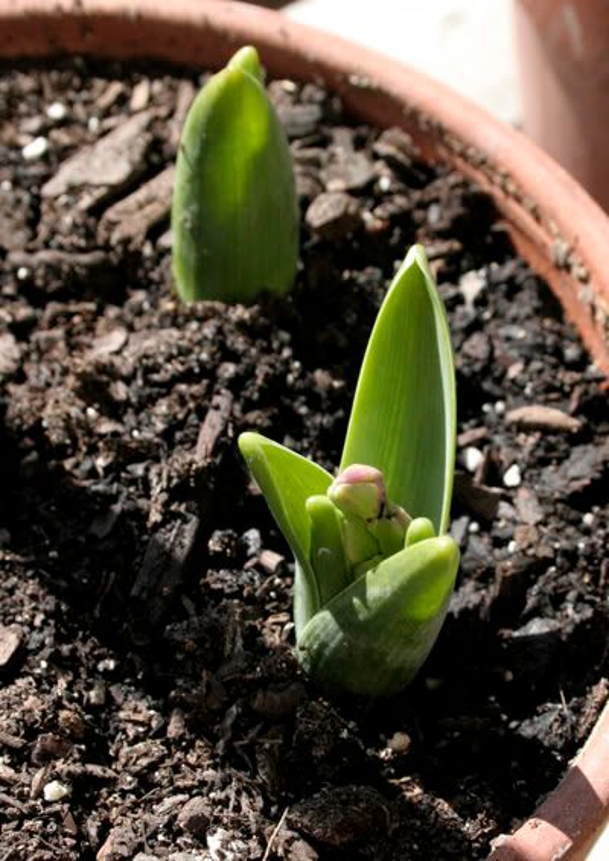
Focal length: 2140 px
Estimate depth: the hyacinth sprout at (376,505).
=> I'd say 39.8 centimetres.
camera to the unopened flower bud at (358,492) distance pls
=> Its depth is about 39.3 centimetres.
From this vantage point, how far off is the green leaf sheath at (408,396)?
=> The depth is 42.4 centimetres.
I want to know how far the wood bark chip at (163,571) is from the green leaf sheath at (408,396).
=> My estimate is 7.1 centimetres.
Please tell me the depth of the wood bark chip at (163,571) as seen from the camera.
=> Close to 45.6 centimetres.
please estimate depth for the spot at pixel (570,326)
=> Approximately 51.8 centimetres.
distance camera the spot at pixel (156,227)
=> Depth: 53.7 centimetres.
